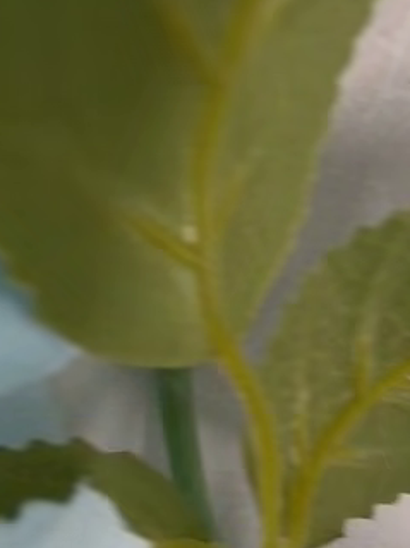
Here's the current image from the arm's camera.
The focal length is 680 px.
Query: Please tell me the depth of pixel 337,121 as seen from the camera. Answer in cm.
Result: approx. 7.5 centimeters
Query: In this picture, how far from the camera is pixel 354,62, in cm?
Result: approx. 7.5 centimeters
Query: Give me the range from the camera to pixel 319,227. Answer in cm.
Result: approx. 7.5 centimeters
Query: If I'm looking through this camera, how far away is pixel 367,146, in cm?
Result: approx. 7.7 centimeters
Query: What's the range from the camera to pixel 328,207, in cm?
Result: approx. 7.5 centimeters
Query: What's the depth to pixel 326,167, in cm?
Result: approx. 7.5 centimeters
